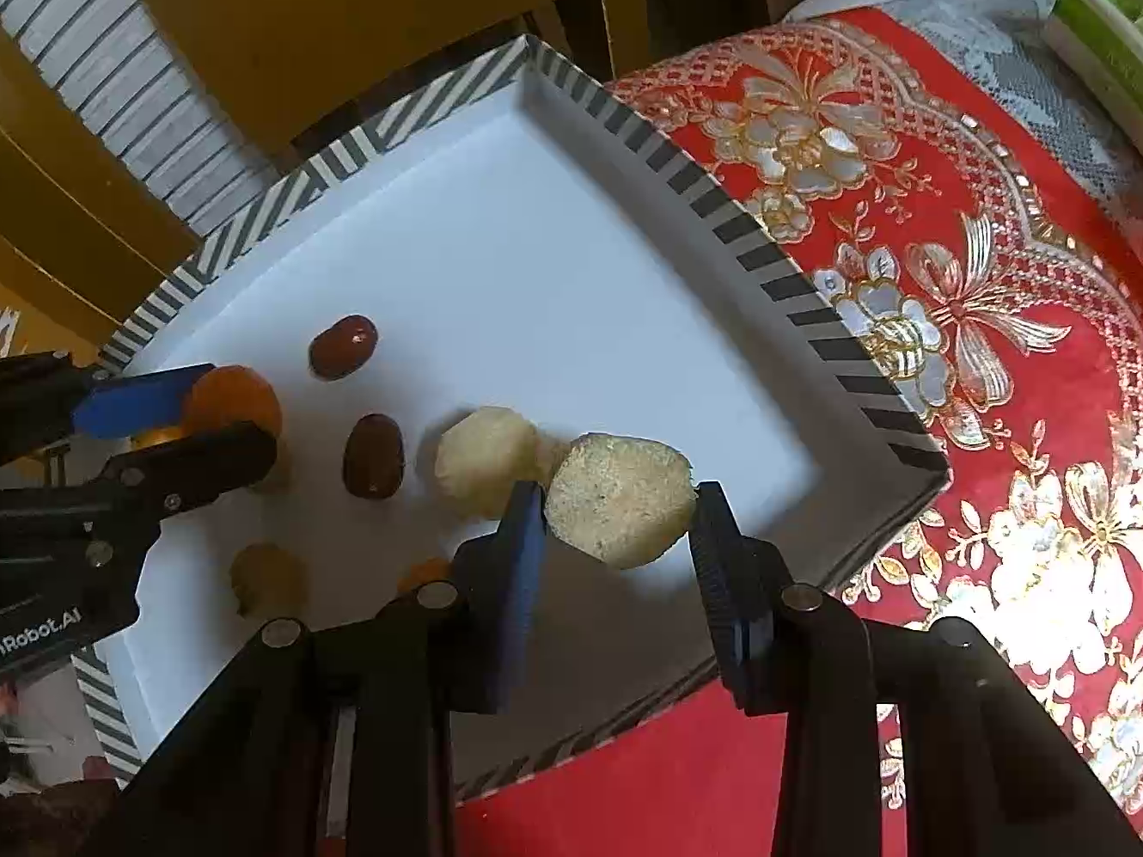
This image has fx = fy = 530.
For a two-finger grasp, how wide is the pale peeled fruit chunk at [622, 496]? 3.1 centimeters
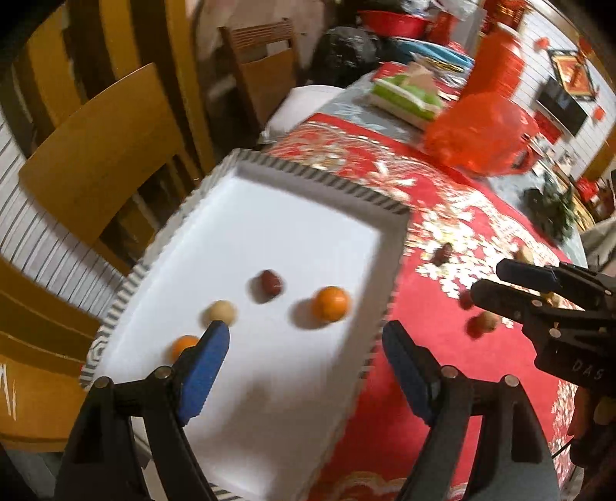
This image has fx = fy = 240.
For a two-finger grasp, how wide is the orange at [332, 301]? 2.9 centimeters
